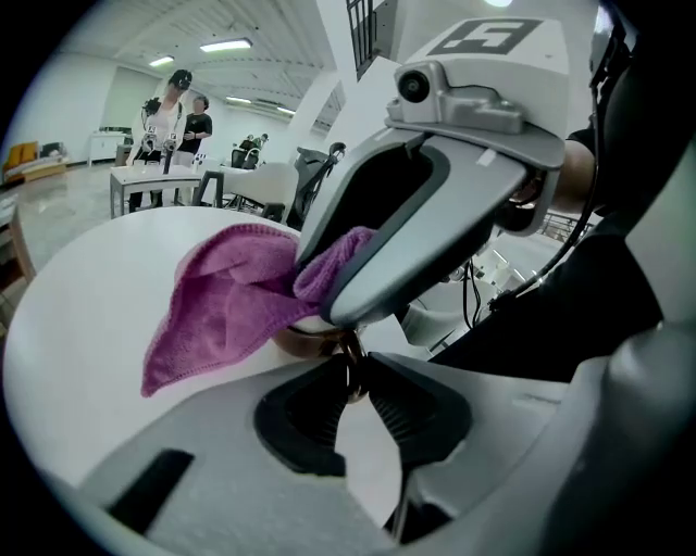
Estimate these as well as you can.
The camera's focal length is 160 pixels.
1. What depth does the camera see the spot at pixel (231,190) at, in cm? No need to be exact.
It's 82 centimeters away.
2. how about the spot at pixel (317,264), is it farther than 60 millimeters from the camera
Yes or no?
yes
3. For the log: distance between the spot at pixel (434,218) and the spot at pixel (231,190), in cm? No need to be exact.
My estimate is 119 centimeters.
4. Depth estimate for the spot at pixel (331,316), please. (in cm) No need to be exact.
8 centimeters.
